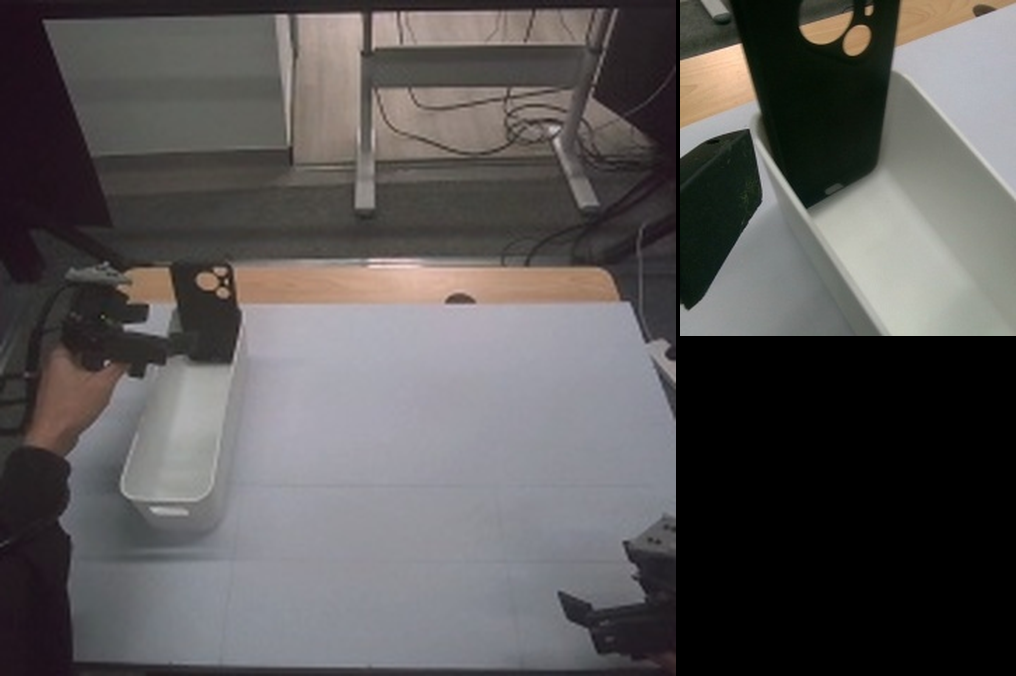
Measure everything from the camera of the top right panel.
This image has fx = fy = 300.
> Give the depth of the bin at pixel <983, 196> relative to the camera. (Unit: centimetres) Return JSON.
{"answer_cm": 16.4}
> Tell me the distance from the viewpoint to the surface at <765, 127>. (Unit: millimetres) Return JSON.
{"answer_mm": 161}
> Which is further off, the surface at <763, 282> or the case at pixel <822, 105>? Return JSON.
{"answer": "surface at <763, 282>"}
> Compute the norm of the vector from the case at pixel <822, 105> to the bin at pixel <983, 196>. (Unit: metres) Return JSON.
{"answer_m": 0.103}
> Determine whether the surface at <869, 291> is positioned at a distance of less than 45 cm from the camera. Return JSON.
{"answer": true}
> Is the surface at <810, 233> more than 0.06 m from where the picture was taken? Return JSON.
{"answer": true}
